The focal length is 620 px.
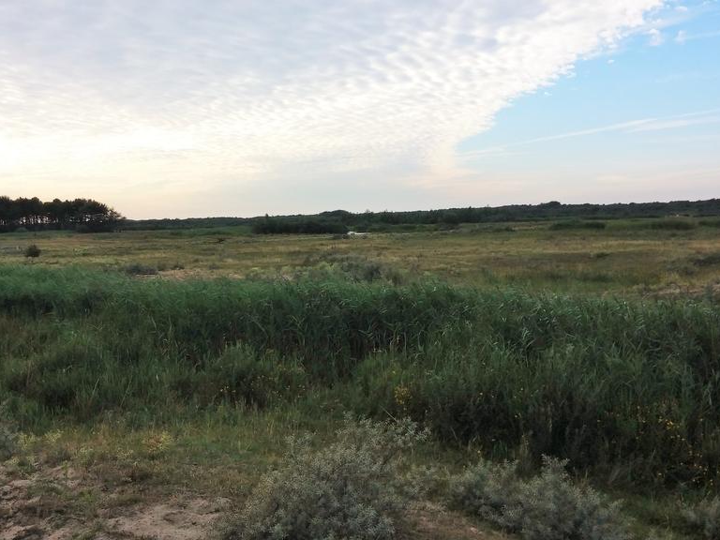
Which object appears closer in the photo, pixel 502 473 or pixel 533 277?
pixel 502 473

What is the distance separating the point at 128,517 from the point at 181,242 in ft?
179

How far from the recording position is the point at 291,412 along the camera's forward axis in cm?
664

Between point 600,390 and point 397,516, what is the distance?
10.1ft

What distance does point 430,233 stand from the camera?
6964cm

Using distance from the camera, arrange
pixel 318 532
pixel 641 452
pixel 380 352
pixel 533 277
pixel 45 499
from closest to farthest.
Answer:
pixel 318 532
pixel 45 499
pixel 641 452
pixel 380 352
pixel 533 277

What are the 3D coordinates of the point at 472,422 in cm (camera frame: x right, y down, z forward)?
(109, 149, 606)

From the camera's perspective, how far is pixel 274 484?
145 inches

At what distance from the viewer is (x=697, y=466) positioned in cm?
509

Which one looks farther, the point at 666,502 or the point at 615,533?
the point at 666,502

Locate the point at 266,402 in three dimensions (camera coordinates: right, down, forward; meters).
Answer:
(-1.08, 1.54, 7.12)

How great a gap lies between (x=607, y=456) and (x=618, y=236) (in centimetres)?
5088

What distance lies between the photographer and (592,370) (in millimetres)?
6408

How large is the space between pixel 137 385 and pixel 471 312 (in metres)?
4.63

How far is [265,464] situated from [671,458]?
342cm

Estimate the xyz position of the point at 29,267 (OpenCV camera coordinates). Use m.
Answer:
(-9.64, -0.07, 17.74)

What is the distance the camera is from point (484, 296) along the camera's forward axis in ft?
30.9

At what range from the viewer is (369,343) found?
8859 millimetres

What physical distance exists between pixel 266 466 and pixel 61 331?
7079 mm

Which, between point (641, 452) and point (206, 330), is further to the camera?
point (206, 330)

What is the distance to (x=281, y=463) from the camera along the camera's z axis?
4.69 metres

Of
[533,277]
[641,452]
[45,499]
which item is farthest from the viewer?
[533,277]

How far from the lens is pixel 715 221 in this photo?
2576 inches
